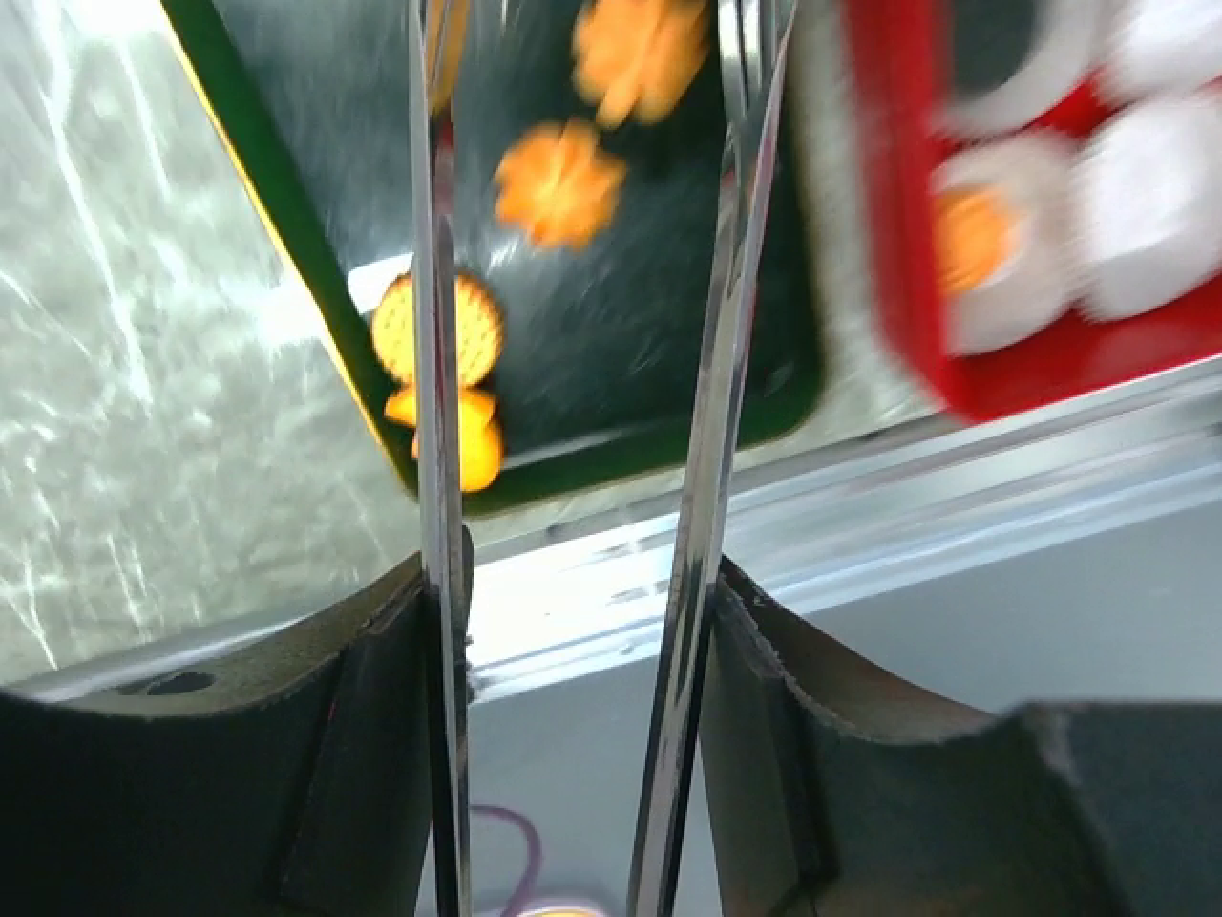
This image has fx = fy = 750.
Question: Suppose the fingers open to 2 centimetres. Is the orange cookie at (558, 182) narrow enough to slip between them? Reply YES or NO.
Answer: NO.

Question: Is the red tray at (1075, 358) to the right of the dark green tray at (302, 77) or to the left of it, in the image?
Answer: right

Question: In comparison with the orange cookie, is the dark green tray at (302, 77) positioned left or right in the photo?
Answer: left

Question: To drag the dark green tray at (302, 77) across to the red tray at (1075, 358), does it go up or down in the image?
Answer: down

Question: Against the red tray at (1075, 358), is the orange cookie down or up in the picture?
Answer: up

